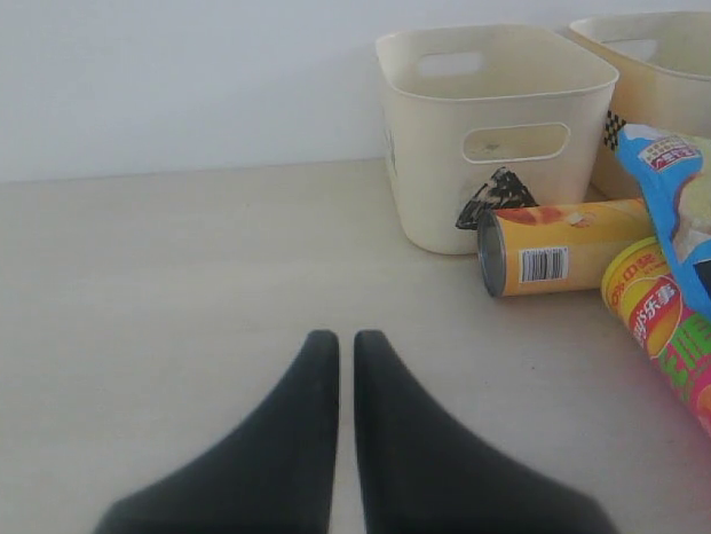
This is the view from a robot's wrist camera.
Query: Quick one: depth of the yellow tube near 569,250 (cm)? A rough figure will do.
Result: It's 40 centimetres away.
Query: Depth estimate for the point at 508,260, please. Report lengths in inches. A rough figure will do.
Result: 16 inches from the camera.
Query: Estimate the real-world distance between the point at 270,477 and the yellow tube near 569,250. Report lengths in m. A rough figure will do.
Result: I'd say 0.38 metres.
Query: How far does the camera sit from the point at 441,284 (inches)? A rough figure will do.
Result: About 19 inches.
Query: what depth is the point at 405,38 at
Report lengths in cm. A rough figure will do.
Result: Close to 60 centimetres.
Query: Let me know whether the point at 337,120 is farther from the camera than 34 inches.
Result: no
